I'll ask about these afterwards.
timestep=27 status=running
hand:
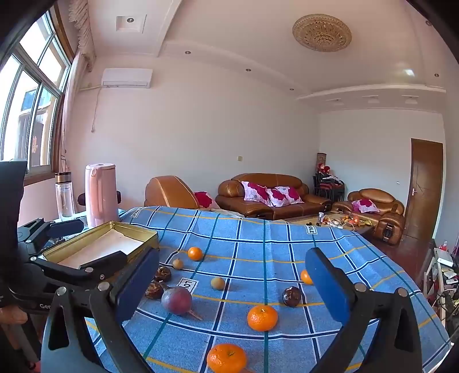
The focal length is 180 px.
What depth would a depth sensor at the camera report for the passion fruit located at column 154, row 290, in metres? 0.259 metres.
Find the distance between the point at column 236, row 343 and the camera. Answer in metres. 0.186 metres.
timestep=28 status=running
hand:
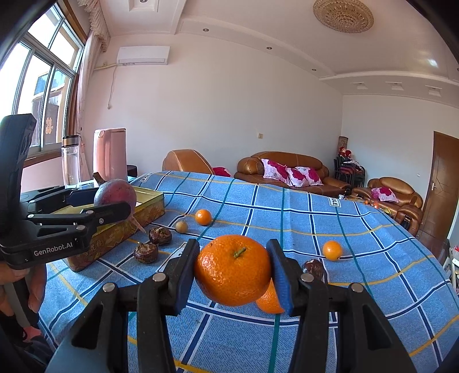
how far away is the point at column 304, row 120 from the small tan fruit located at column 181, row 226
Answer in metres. 3.681 metres.
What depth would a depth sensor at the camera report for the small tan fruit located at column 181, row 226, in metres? 0.334 metres.
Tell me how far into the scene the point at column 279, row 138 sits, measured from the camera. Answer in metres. 3.096 metres.
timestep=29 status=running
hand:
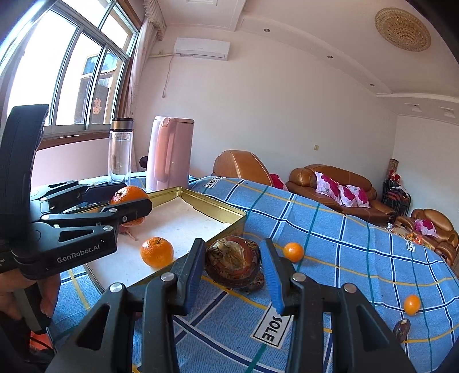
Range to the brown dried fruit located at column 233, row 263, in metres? 0.109 metres.
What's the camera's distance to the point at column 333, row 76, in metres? 2.222 metres.
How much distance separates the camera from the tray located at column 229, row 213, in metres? 0.366 metres.
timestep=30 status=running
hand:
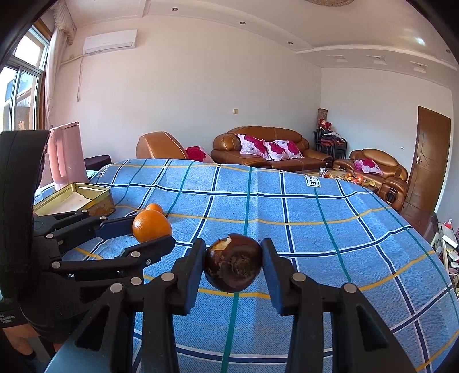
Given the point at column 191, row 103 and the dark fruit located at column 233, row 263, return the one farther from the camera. The point at column 191, row 103.
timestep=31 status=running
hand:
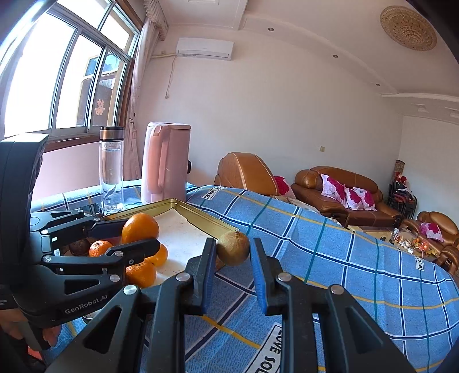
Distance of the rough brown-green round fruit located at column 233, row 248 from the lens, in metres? 0.116 metres.
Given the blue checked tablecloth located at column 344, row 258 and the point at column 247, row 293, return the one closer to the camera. The point at column 247, row 293.
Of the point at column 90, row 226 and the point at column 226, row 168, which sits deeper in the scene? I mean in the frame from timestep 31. The point at column 226, row 168.
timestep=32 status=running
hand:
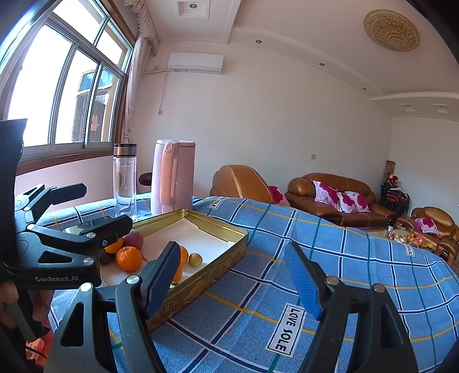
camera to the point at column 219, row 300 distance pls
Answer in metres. 0.234 metres.
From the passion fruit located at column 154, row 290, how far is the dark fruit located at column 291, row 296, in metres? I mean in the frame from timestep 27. 0.242 metres.
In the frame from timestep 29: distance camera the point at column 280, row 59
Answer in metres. 2.074 metres.
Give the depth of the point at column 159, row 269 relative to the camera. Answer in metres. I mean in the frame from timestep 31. 0.243 metres.
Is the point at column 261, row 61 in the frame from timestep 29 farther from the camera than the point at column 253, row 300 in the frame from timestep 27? Yes.
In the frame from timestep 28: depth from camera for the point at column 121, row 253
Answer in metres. 0.242 metres.
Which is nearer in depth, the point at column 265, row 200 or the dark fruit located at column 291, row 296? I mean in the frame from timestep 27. The dark fruit located at column 291, row 296.
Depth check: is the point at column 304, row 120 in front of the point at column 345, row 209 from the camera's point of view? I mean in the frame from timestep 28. No.
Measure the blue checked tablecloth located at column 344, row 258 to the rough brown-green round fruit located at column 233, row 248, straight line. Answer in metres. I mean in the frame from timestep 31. 0.311 metres.
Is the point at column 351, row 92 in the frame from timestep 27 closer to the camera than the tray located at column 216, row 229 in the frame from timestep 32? No.
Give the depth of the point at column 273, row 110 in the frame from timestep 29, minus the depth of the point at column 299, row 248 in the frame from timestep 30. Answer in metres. 2.122 metres.
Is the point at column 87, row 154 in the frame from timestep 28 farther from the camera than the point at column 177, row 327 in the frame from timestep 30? Yes.
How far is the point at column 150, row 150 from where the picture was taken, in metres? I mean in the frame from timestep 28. 2.328 metres.
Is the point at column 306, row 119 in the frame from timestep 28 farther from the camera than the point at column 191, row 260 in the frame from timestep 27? Yes.
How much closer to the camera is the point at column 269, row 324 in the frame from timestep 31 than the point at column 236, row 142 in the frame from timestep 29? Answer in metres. 2.297 metres.
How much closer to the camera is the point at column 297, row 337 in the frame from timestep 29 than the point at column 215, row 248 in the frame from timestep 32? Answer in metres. 0.326 metres.
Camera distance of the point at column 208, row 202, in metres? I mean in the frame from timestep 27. 2.205 metres.
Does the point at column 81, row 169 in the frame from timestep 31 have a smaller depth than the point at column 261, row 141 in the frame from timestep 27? Yes.
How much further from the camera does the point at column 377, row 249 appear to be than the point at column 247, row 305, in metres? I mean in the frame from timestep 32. 0.094 metres.
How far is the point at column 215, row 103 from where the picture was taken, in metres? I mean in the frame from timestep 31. 2.206 metres.
